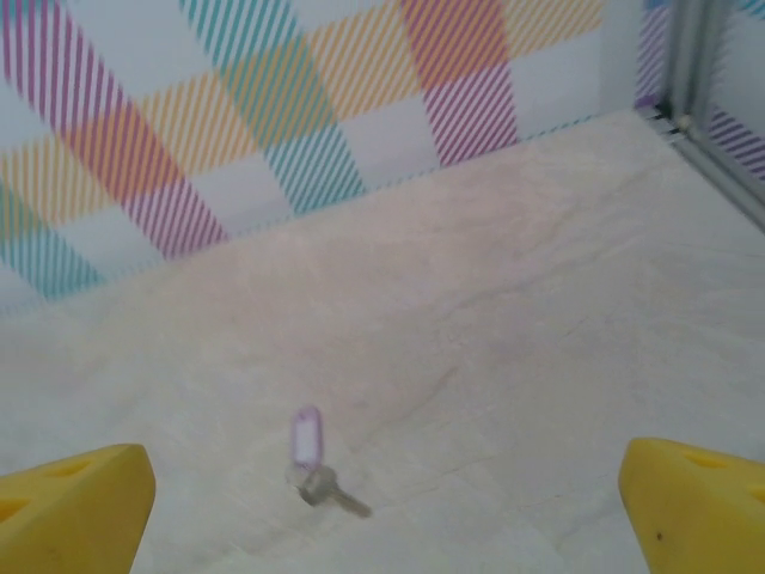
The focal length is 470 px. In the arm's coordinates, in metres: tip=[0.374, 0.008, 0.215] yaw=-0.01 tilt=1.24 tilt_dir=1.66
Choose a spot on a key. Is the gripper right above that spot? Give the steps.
Key: pixel (319, 487)
Where the gripper would land: below the picture
Gap right in the picture ≈ -0.105 m
Gap up in the picture ≈ 0.082 m
Picture right, in the arm's axes = (cos(yaw), sin(yaw)) = (cos(-0.01), sin(-0.01)) = (1.000, -0.010)
Picture up, in the arm's axes = (-sin(yaw), cos(yaw)) = (0.010, 1.000)
Move = gap right × picture right + gap up × picture up = -0.105 × (1.000, -0.010) + 0.082 × (0.010, 1.000) = (-0.104, 0.083) m
Goal = tip + move = (0.374, 0.008) + (-0.104, 0.083) = (0.270, 0.091) m
Distance to move = √((-0.104)² + 0.083²) = 0.133 m
Lined up (within 0.02 m)? 0.133 ≥ 0.02, so no
